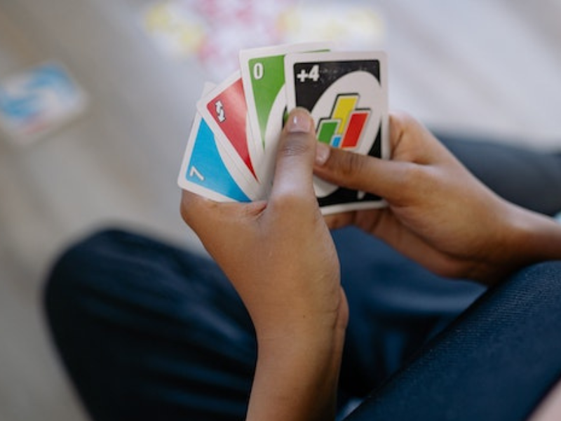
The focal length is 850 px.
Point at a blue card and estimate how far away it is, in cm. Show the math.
Location: (210, 168)
Edges: (189, 137), (232, 201)
Apparent size = sqrt((232 - 189)^2 + (201 - 137)^2) = 77 px
Physical size: about 4.1 cm
Distance from the camera = focal length * physical size / apparent size = 850 * 4.1 / 77 = 45.3 cm
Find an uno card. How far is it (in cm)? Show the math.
Location: (343, 111)
Edges: (334, 52), (359, 208)
Apparent size = sqrt((359 - 334)^2 + (208 - 52)^2) = 158 px
Physical size: about 9.0 cm
Distance from the camera = focal length * physical size / apparent size = 850 * 9.0 / 158 = 48.4 cm
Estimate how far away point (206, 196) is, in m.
0.449
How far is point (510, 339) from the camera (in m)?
0.405
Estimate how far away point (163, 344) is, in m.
0.573
